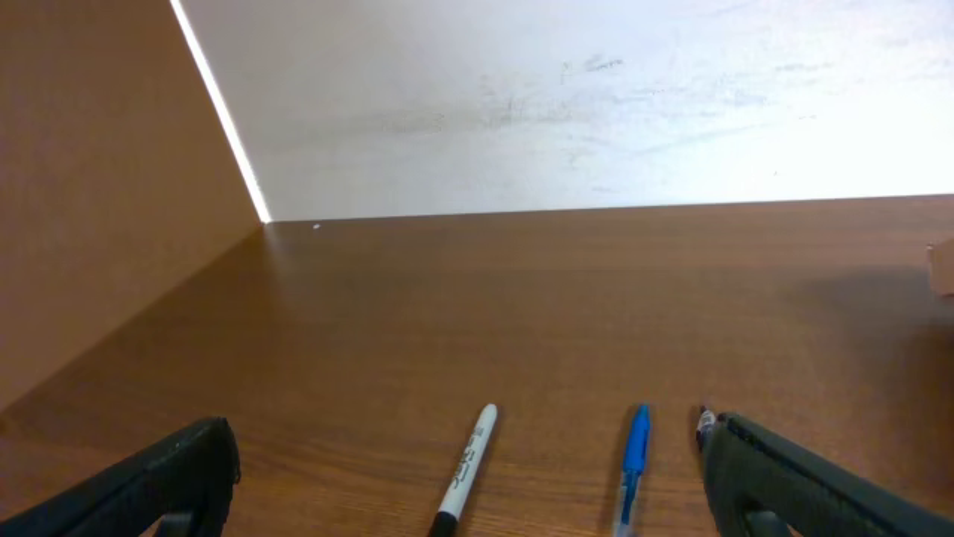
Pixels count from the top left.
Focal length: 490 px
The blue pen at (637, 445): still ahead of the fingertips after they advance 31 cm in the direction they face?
no
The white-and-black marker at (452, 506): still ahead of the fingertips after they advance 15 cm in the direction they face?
no
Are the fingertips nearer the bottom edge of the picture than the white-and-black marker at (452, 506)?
no
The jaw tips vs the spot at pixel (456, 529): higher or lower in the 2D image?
higher
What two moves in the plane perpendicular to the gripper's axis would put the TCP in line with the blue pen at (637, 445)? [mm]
93 mm right, then 145 mm down
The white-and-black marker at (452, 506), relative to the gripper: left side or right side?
left
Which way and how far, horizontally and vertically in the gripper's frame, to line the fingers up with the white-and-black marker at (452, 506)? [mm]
14 mm left, then 165 mm down
